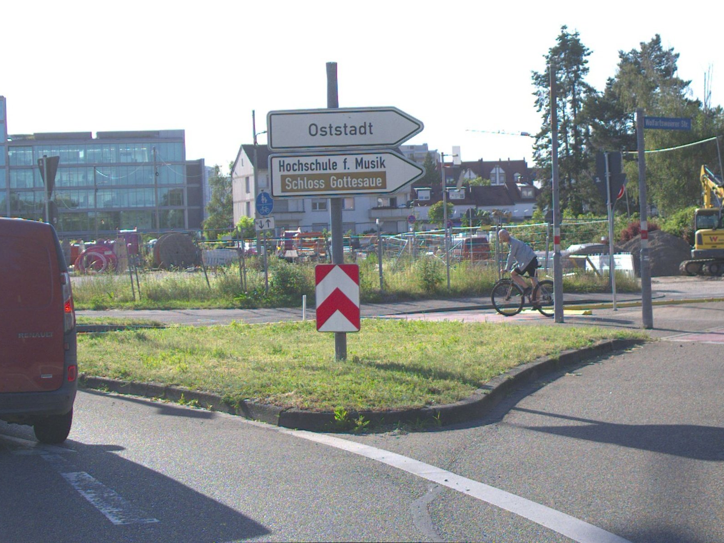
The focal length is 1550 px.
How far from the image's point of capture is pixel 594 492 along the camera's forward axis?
9.21 meters

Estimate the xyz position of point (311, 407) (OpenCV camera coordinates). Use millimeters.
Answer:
(-426, 1159, 13258)

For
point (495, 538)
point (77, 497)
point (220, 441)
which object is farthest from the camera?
point (220, 441)

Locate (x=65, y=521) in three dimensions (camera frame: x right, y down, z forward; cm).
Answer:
(-161, 135, 841)

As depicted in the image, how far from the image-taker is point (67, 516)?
8582mm

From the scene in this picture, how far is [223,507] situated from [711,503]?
9.10 ft

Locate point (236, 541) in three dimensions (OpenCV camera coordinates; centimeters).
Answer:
(-63, 135, 782)

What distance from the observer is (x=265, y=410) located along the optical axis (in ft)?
45.8

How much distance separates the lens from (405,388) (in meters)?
14.0

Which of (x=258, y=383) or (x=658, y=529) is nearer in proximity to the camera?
(x=658, y=529)

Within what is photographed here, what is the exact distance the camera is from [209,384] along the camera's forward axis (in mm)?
15549

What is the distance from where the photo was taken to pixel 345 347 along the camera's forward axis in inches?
755

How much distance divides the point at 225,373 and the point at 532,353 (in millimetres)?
3637

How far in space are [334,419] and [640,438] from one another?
2.65m

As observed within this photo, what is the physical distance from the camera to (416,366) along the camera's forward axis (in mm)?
15897

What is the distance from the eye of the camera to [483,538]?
25.7 feet

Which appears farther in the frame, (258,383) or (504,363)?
(504,363)

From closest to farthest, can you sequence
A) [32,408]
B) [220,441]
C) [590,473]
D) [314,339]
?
1. [590,473]
2. [32,408]
3. [220,441]
4. [314,339]

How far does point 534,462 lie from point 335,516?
2539mm

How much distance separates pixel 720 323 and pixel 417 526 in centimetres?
1841

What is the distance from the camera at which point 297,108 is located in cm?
1742

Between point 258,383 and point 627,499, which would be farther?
point 258,383

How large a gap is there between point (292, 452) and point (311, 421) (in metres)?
1.88
